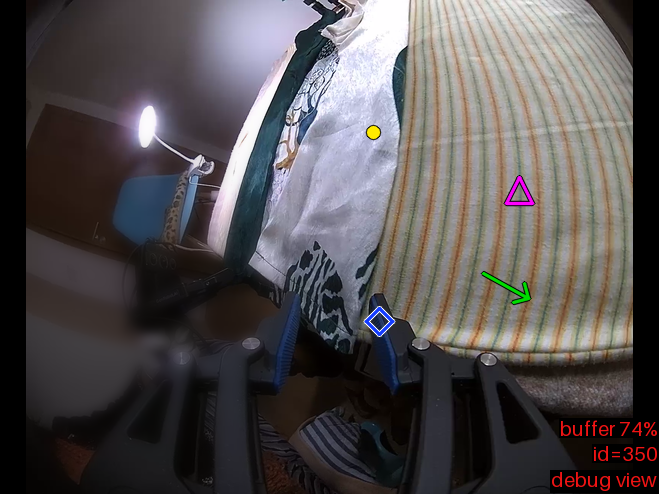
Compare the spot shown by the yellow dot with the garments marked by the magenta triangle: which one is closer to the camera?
the garments marked by the magenta triangle
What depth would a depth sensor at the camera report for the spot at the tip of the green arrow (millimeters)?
around 68 millimeters
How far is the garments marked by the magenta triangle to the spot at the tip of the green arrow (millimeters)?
around 47 millimeters
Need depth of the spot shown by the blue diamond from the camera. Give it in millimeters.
around 92 millimeters
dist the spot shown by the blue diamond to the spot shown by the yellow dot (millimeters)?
around 112 millimeters
